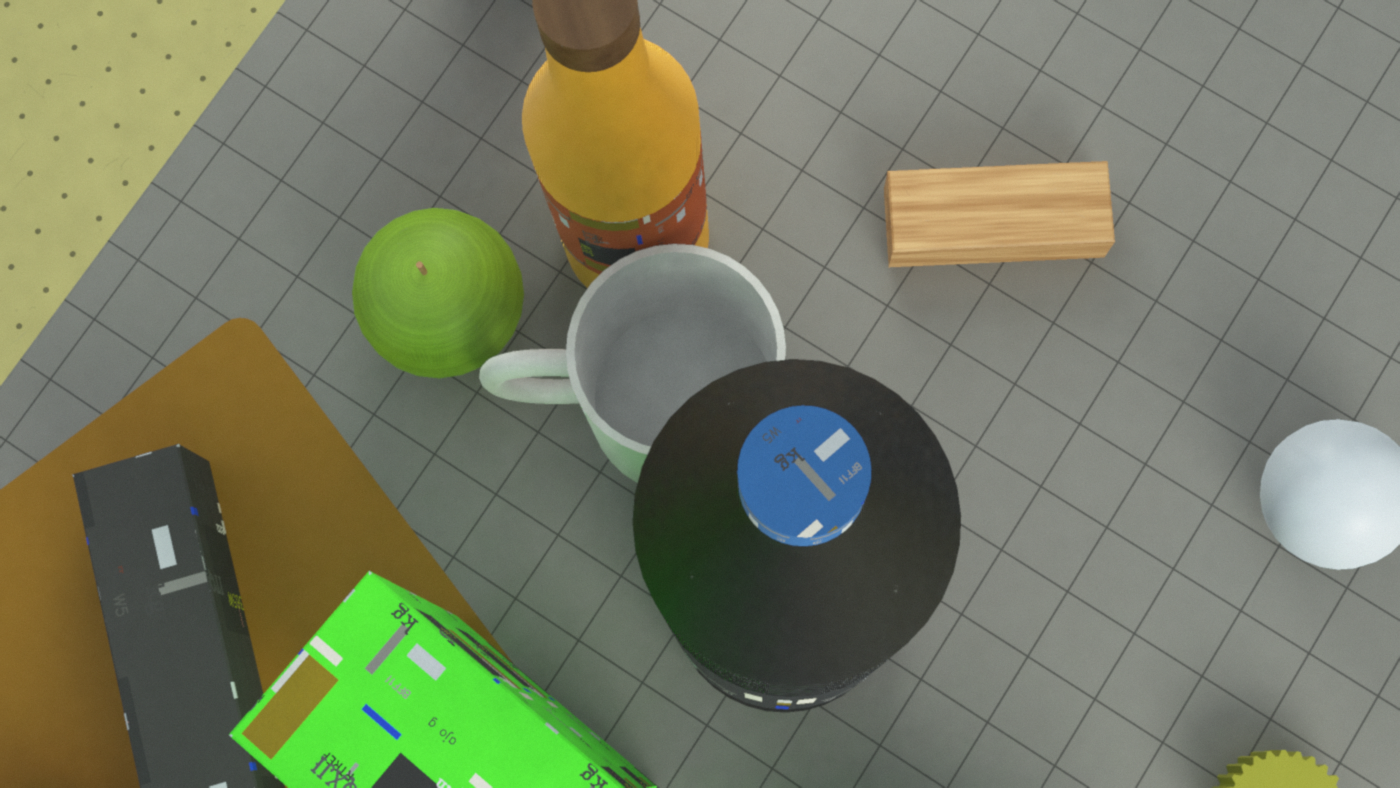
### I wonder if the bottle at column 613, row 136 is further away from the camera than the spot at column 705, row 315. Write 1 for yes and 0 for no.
0

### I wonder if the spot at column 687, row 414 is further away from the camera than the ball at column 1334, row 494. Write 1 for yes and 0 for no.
0

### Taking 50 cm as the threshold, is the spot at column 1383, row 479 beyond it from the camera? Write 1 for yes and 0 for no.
1

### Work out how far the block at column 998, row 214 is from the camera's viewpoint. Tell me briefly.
That's 71.0 cm.

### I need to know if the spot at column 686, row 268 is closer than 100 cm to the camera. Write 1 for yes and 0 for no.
1

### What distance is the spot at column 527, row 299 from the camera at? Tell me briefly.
Approximately 73.3 cm.

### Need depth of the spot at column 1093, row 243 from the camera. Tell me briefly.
The depth is 70.8 cm.

